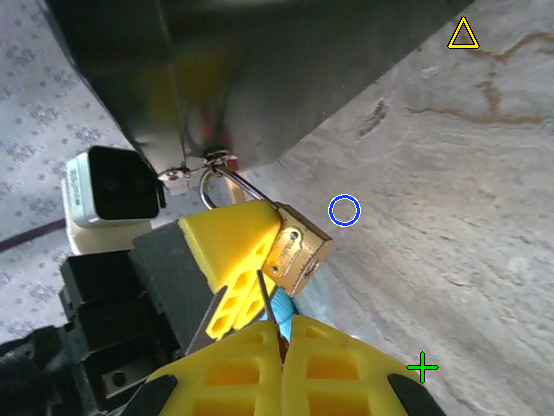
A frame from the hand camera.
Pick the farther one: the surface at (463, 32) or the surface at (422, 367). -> The surface at (422, 367)
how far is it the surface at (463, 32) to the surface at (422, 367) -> Around 14.0 cm
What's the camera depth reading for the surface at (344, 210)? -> Around 18.2 cm
